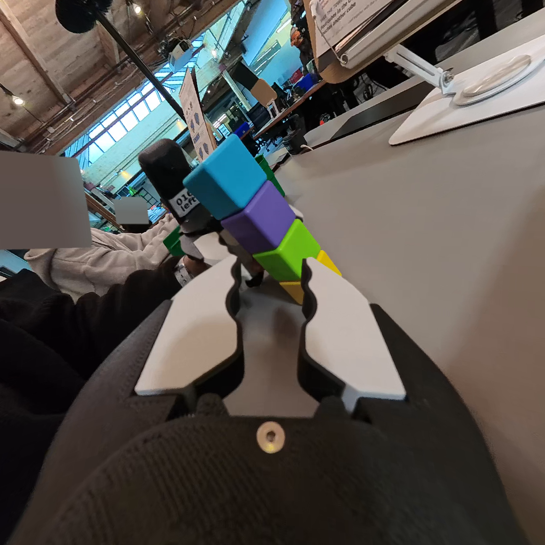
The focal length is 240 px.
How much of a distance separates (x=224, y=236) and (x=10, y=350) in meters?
0.265

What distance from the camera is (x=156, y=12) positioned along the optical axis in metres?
4.550

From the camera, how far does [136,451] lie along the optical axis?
0.157ft

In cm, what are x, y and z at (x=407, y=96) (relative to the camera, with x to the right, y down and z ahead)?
(27.4, -35.5, 48.3)

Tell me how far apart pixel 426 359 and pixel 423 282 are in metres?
0.138

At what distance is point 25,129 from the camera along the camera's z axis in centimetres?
436.9

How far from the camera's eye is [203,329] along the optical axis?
8.1 cm

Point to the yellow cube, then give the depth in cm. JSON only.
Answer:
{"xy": [293, 291], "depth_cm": 21.9}

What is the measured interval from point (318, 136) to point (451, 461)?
827 millimetres

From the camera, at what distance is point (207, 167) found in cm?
14.9

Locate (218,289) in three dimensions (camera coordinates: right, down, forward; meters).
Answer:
(-0.023, 0.007, 0.101)

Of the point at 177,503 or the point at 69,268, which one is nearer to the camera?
the point at 177,503

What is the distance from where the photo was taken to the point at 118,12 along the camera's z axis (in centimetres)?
403.1

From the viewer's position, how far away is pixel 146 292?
376 mm

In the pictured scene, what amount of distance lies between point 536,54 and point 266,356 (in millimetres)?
467

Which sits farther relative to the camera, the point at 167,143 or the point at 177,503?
the point at 167,143

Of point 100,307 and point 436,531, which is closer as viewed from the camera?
point 436,531

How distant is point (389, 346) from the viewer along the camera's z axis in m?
0.076
